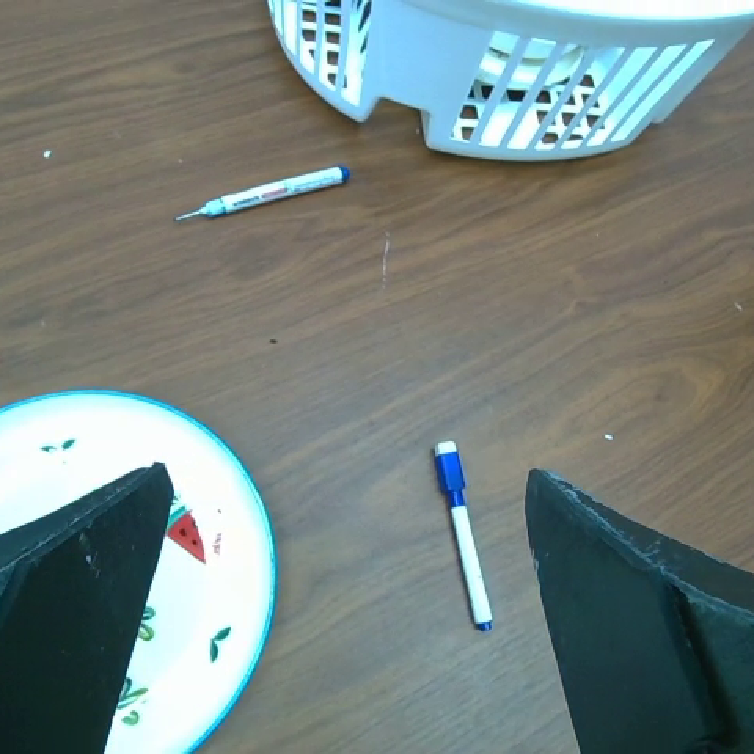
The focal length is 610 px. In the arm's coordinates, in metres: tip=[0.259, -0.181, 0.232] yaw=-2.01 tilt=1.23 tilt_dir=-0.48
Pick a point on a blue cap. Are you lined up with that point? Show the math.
Blue cap: at (451, 473)
Where the gripper would land if lowered straight down: (307, 568)
Error right in the picture ≈ 0.083 m
Error up in the picture ≈ 0.056 m
Picture right, in the arm's axes = (cos(yaw), sin(yaw)) = (cos(-2.01), sin(-2.01)) = (-0.425, -0.905)
Picture up, in the arm's axes = (-sin(yaw), cos(yaw)) = (0.905, -0.425)
Move = error right × picture right + error up × picture up = 0.083 × (-0.425, -0.905) + 0.056 × (0.905, -0.425) = (0.015, -0.099) m
Goal = tip + move = (0.259, -0.181) + (0.015, -0.099) = (0.274, -0.280) m
Distance to move = √(0.015² + (-0.099)²) = 0.100 m
Lined up (within 0.02 m)? 0.100 ≥ 0.02, so no
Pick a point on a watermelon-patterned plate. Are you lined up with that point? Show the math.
Watermelon-patterned plate: at (57, 473)
Where the gripper would land if lowered straight down: (307, 568)
Error right in the picture ≈ -0.141 m
Error up in the picture ≈ 0.046 m
Picture right, in the arm's axes = (cos(yaw), sin(yaw)) = (cos(-2.01), sin(-2.01)) = (-0.425, -0.905)
Picture up, in the arm's axes = (-sin(yaw), cos(yaw)) = (0.905, -0.425)
Move = error right × picture right + error up × picture up = -0.141 × (-0.425, -0.905) + 0.046 × (0.905, -0.425) = (0.102, 0.108) m
Goal = tip + move = (0.259, -0.181) + (0.102, 0.108) = (0.361, -0.073) m
Distance to move = √(0.102² + 0.108²) = 0.149 m
Lined up (within 0.02 m)? 0.149 ≥ 0.02, so no
